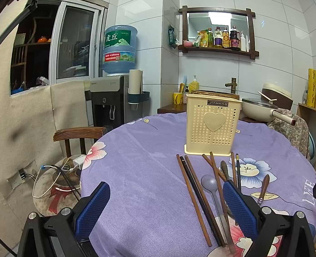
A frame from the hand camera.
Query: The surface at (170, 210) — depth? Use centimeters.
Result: 18.8
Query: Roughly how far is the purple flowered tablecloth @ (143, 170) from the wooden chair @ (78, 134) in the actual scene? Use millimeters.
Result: 404
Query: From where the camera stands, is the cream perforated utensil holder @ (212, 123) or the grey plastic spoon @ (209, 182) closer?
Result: grey plastic spoon
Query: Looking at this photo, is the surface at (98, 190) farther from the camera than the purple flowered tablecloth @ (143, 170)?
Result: No
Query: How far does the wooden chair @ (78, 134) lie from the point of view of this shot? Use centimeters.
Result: 53.5
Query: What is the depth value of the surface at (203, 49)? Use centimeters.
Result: 111.9
